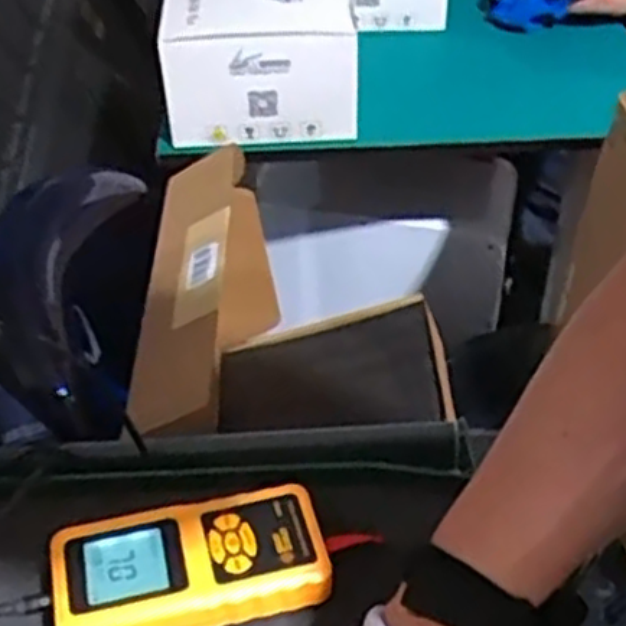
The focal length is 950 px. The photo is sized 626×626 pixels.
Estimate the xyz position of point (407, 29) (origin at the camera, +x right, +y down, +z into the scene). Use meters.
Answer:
(0.114, -0.341, 1.150)

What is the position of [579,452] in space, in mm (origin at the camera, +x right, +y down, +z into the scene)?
(119, 62, 419)

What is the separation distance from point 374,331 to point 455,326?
0.26 metres

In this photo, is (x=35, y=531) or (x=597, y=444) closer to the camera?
(x=597, y=444)

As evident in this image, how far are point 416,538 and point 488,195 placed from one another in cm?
92.4

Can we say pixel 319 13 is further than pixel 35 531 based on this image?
Yes

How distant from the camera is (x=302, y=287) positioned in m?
1.24

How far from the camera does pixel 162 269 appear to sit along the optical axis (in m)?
0.82

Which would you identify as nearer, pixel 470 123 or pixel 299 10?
pixel 299 10

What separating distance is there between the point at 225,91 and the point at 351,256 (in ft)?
1.12

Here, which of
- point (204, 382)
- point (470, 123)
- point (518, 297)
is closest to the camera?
point (204, 382)

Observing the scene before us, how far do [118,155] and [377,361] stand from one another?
1.990 feet

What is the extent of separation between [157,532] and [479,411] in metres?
0.70

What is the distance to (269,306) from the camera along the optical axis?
1.05 metres

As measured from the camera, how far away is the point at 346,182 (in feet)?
4.23

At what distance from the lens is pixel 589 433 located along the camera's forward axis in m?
0.42

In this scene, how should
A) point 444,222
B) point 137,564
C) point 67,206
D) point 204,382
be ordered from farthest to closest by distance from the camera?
1. point 444,222
2. point 67,206
3. point 204,382
4. point 137,564

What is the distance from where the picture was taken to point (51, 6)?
1.32 m

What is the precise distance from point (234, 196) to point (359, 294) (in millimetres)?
342

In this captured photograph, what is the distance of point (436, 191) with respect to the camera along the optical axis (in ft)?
4.43

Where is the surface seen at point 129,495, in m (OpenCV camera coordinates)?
(-0.106, 0.105, 0.546)

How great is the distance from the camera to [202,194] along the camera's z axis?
2.923 ft

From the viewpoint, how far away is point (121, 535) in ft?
1.68
